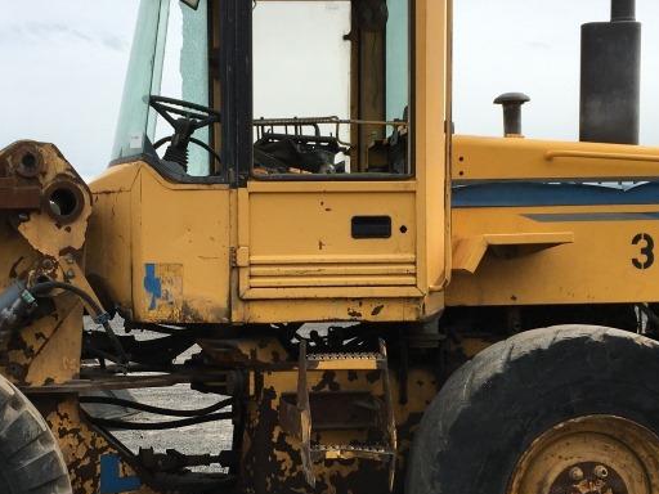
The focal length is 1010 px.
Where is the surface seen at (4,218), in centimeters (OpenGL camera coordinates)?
(-129, 11, -399)

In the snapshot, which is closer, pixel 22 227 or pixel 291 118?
pixel 22 227

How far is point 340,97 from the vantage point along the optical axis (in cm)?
514

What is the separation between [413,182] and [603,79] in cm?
151

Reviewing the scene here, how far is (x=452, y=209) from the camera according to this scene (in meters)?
4.29

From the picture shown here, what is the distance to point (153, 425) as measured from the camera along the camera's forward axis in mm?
4717

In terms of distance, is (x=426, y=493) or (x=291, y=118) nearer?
(x=426, y=493)

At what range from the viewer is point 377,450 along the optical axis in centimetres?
382

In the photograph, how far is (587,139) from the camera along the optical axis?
4930mm

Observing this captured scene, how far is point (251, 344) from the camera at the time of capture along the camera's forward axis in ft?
13.5

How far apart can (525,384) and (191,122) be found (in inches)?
67.5

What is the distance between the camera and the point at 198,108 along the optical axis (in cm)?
421

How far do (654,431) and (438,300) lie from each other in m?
0.96

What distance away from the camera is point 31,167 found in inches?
153

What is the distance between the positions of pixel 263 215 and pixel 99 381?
957mm

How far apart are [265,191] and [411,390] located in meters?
1.19

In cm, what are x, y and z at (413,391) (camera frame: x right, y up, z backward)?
(37, -64, -445)

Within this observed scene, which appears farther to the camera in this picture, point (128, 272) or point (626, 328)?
point (626, 328)

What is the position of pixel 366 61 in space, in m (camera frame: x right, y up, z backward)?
(0.18, 0.92, -5.16)

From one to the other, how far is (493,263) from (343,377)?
827 mm

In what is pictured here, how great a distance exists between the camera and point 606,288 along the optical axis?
4.47 meters
